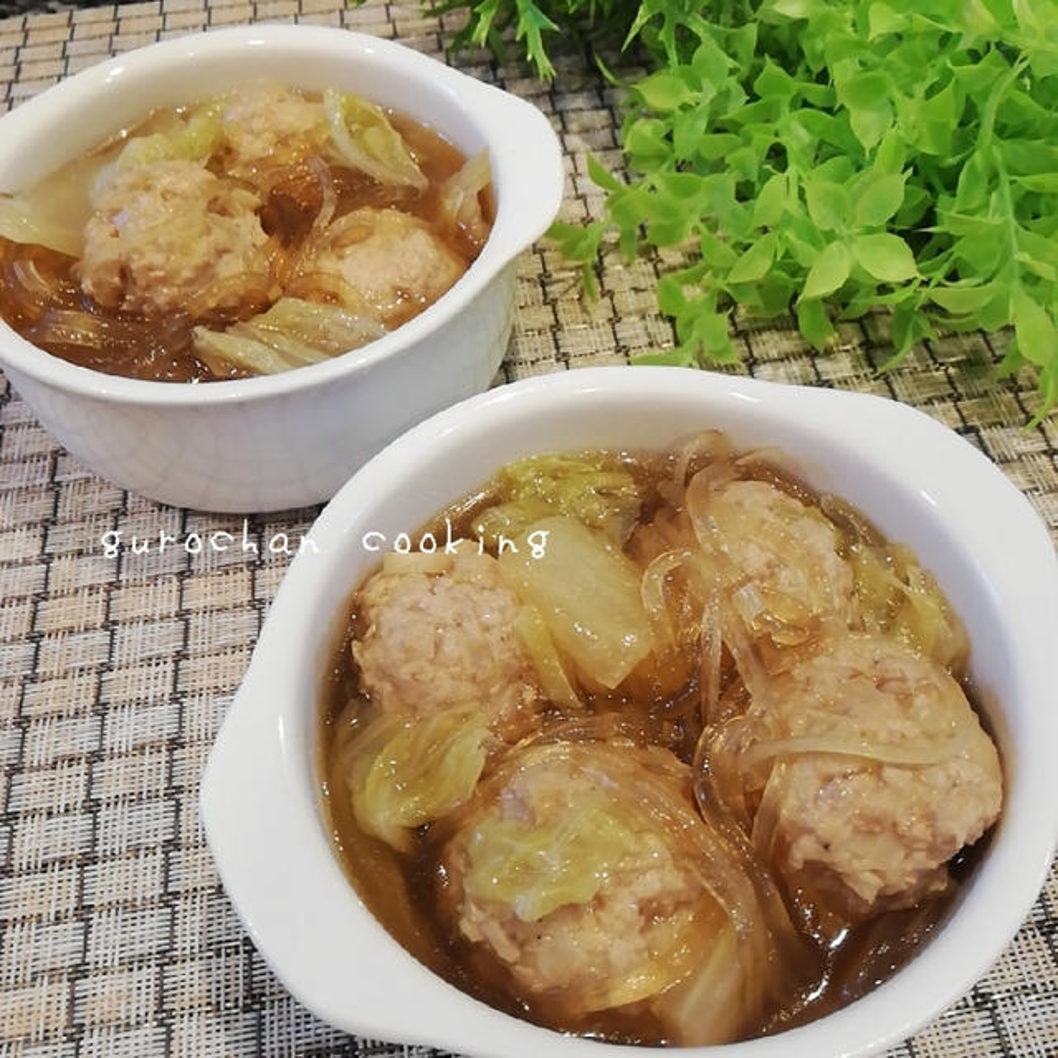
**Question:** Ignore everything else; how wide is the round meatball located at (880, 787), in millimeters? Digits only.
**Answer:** 45

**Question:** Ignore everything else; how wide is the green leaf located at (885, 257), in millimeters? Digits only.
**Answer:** 11

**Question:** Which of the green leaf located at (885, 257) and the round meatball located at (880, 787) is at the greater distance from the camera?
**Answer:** green leaf

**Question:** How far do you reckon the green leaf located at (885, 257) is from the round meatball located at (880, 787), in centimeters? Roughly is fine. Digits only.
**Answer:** 15

